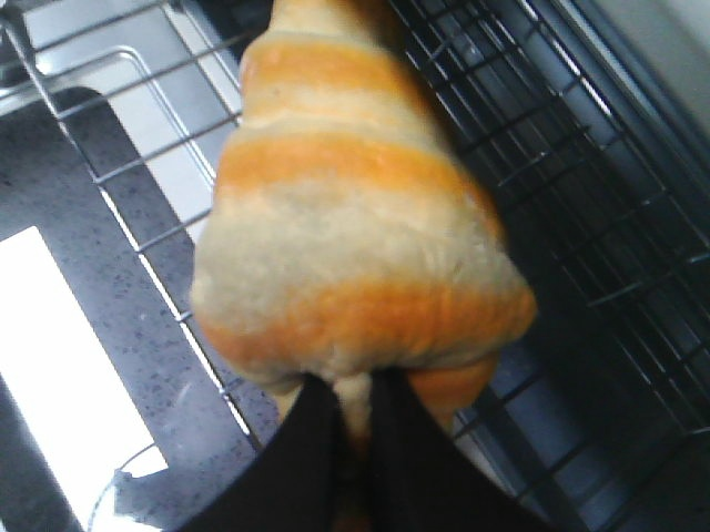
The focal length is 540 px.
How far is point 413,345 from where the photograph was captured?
0.352 feet

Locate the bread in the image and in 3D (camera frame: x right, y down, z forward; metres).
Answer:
(355, 222), at (-0.001, -0.007, 0.113)

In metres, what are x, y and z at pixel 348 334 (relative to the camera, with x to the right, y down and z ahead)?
(-0.002, 0.015, 0.102)

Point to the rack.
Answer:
[577, 166]

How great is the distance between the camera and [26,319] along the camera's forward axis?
20.3cm

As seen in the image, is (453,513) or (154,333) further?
(154,333)

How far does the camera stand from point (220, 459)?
205mm

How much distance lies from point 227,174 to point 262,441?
12.1cm

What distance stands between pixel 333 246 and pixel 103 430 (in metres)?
0.138

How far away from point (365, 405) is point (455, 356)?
26 millimetres

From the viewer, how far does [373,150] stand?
0.119m

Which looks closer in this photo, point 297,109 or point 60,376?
point 297,109

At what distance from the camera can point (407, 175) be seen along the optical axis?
0.389 feet

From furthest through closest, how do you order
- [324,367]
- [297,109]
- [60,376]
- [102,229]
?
[102,229] → [60,376] → [297,109] → [324,367]

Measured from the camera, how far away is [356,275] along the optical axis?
106mm

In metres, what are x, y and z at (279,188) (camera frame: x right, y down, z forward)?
(-0.017, -0.014, 0.118)

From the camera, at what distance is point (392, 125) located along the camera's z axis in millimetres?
125

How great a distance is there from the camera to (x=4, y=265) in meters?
0.207

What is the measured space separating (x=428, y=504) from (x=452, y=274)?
53mm
